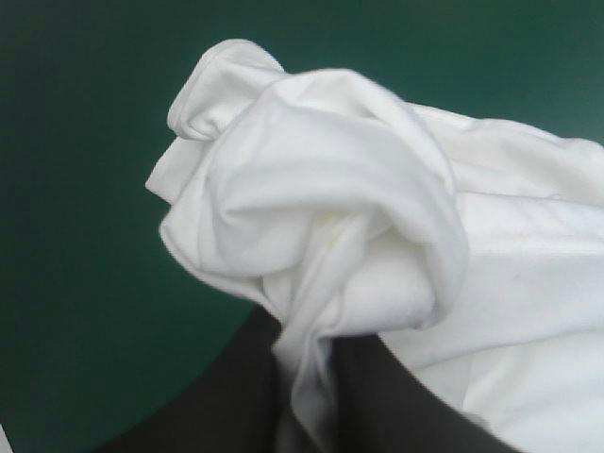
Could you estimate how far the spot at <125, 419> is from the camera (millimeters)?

334 mm

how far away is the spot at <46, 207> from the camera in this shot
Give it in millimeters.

406 mm

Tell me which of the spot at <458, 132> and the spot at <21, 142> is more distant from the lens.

the spot at <21, 142>

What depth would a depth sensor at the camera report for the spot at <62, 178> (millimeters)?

403 mm

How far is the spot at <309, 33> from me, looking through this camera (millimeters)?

320 mm

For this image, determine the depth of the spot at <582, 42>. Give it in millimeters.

247 mm

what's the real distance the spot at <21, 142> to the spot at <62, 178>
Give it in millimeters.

73 mm

